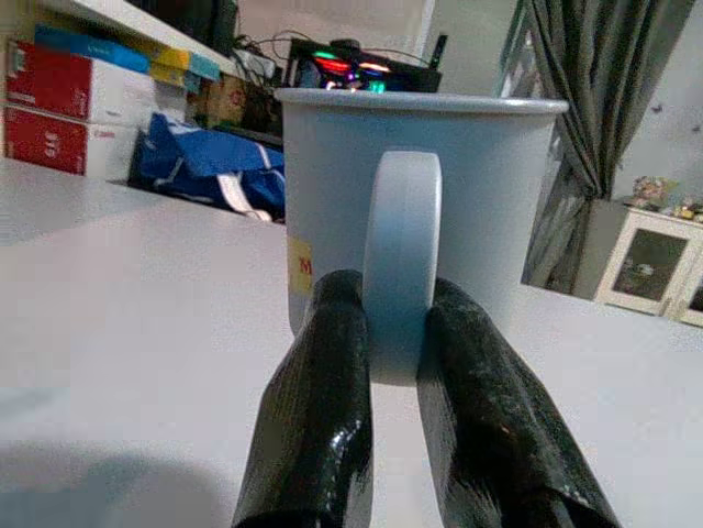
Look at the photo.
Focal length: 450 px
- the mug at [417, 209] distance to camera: 8 cm
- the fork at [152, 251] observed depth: not in view
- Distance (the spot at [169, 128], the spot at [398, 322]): 89 cm
